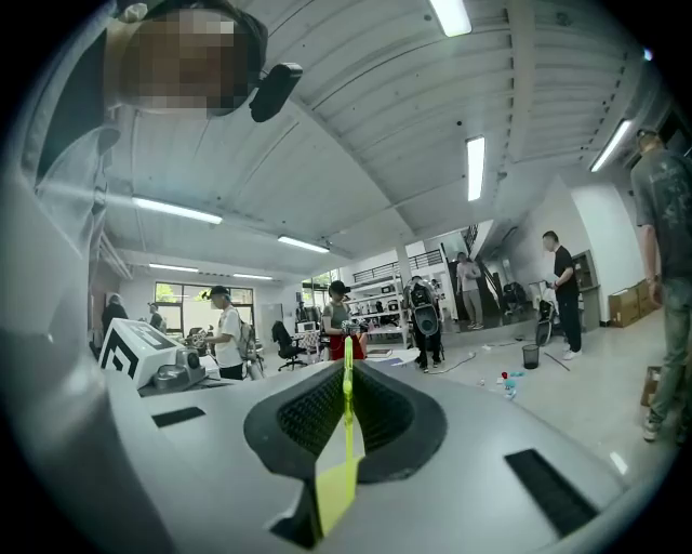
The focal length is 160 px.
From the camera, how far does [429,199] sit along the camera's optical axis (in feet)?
9.153

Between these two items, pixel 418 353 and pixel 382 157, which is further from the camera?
pixel 382 157

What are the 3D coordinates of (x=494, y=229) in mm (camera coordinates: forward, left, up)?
(3749, -4288, 1415)

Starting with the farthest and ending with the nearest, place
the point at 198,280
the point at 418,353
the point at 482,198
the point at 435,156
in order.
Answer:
the point at 198,280 > the point at 482,198 > the point at 435,156 > the point at 418,353

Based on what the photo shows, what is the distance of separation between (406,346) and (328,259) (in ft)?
10.828

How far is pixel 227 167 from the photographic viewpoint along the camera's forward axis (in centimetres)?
153.0

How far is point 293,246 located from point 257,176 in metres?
2.125

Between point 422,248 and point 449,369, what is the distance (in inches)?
267.00

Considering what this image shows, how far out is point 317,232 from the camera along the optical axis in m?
3.537

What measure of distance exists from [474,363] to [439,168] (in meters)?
3.227

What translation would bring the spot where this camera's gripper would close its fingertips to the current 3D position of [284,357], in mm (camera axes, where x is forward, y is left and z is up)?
(3274, 1434, -1755)

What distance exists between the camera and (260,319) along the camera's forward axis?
5.564 m

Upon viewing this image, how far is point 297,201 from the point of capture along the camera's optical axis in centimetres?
248.5

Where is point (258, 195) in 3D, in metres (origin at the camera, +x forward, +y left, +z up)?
(2.150, 1.354, 1.258)

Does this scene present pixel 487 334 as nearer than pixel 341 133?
No

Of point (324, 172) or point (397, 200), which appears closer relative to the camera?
point (324, 172)

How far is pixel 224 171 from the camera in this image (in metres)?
1.572

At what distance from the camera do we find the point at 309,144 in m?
1.538

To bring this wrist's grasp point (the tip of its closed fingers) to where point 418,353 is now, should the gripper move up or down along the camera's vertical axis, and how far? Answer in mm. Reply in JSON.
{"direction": "down", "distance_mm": 636}

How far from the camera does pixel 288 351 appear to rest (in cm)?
342.9

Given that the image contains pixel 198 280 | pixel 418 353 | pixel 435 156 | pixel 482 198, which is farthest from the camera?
pixel 198 280

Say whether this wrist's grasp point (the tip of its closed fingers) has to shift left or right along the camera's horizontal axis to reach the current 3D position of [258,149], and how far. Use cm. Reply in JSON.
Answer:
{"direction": "left", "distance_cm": 101.5}

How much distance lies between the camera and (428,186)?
7.975 feet

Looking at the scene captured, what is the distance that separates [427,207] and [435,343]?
2.695 metres

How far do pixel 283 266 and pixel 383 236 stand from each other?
10.494ft

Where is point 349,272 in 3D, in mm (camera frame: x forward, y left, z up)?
(6404, -61, 237)

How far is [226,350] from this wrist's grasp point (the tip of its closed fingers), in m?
1.929
